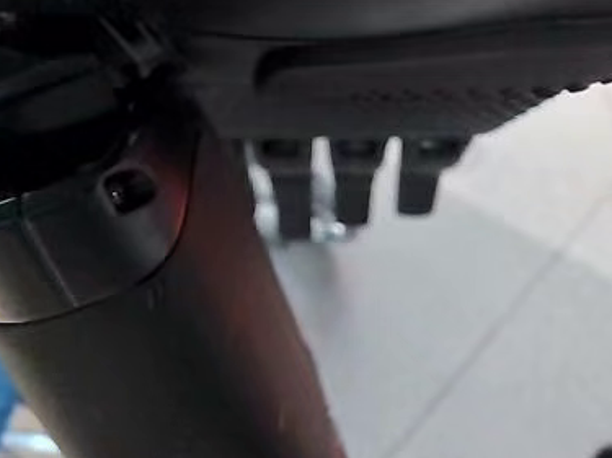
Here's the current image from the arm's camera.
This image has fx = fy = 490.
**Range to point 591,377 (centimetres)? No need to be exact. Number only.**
61

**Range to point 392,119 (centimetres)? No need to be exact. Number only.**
7

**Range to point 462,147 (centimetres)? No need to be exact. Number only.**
11

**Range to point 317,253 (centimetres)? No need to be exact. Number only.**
74

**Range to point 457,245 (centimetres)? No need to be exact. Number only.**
65

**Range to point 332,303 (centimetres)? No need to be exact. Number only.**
76

